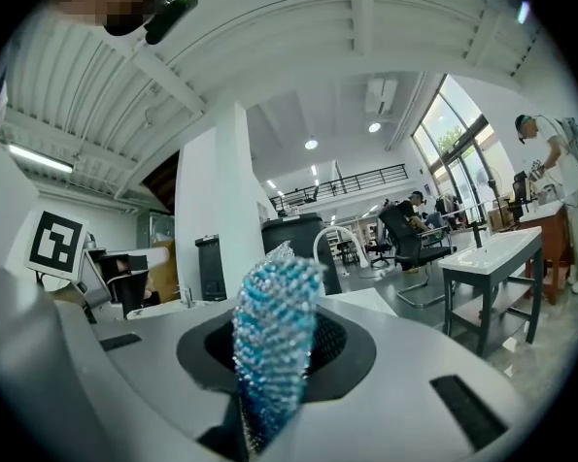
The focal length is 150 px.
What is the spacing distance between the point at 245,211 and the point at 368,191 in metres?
5.927

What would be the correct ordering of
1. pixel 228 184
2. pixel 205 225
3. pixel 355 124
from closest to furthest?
pixel 228 184, pixel 205 225, pixel 355 124

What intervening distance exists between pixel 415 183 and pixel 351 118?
360.4cm

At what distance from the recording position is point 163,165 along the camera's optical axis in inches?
73.96

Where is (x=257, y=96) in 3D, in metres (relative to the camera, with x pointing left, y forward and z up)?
(0.307, 1.162, 1.394)

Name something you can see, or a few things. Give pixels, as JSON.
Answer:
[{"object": "scrubber", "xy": [273, 351]}]

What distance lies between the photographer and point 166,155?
61.32 inches

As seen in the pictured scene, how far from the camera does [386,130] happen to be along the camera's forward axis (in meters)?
4.678

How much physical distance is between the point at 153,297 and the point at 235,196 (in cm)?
132.2

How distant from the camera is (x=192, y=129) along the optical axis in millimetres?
1330

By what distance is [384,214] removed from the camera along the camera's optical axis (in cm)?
134.4

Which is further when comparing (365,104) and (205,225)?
(365,104)

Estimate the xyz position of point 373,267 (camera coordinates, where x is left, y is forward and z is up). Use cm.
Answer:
(-193.7, 309.5, -84.4)

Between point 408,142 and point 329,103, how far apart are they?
349.8 centimetres

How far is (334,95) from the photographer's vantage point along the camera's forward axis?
3.232 metres

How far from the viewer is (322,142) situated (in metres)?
5.397

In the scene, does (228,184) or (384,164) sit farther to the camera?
(384,164)

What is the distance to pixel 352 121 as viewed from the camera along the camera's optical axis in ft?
14.248
